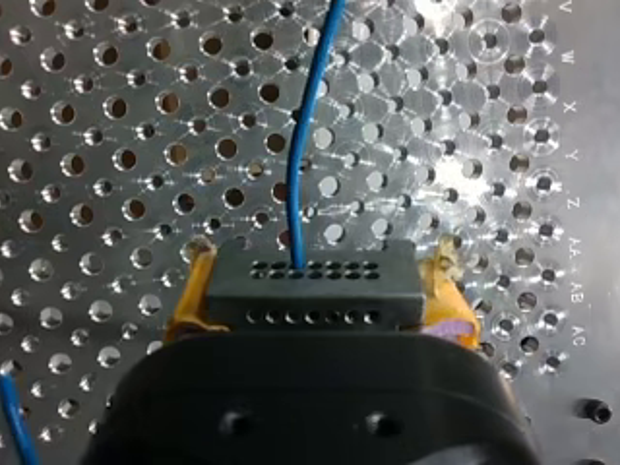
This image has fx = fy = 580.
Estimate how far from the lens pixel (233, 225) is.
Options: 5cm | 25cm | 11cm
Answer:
25cm
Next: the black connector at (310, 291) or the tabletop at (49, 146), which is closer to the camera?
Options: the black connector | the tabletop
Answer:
the black connector
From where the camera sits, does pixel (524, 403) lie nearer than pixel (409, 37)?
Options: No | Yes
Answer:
No
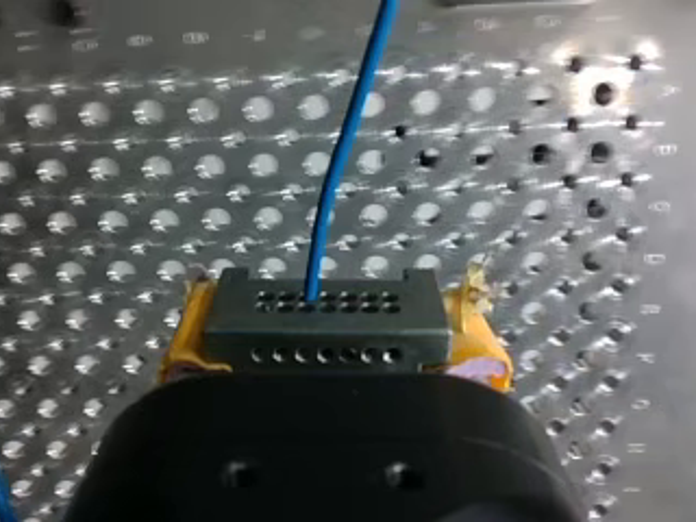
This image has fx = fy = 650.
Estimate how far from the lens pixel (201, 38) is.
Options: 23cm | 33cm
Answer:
23cm
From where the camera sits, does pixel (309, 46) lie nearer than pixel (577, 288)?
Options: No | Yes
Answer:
Yes
